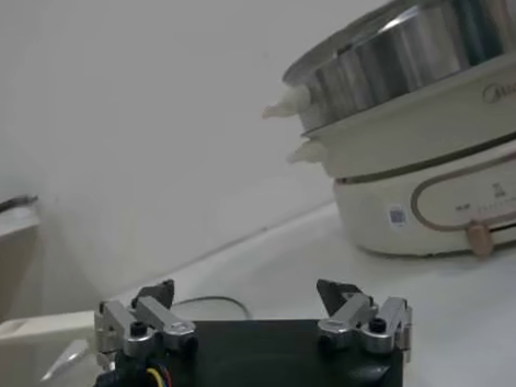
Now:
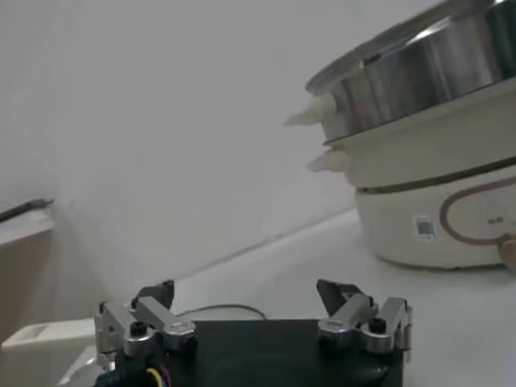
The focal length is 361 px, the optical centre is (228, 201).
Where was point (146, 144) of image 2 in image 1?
[130, 138]
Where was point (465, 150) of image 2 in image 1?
[433, 138]
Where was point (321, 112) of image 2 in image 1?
[297, 103]
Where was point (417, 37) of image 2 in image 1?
[387, 26]
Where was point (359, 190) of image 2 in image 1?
[338, 180]
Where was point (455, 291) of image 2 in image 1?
[426, 277]
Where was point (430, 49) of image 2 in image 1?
[399, 38]
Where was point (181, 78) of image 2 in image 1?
[164, 72]
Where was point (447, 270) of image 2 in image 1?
[421, 257]
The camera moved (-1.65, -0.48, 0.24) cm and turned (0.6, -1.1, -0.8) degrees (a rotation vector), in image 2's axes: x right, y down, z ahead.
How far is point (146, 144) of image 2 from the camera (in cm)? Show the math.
Match in image 1: (130, 138)
Lens distortion: small
With the camera's turn undone = (130, 138) rotated by (-0.6, 1.1, 0.8) degrees = (138, 141)
Parallax in x = 138 - 146 = -8 px, too small to triangulate
Depth by eye ~ 73.9 cm
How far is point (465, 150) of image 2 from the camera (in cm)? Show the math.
Match in image 1: (433, 138)
Lens distortion: small
With the camera's turn undone = (433, 138) rotated by (-0.6, 1.1, 0.8) degrees = (443, 144)
Parallax in x = 443 - 465 = -22 px
Pixels from centre = 443 - 228 = 215 px
Depth = (focal length * move right - pixels from centre * move ahead) / parallax = (361 * (-1.65) - 215 * 0.24) / (-22) = (-595.65 - 51.6) / (-22) = -647.25 / (-22) = 29.4 cm
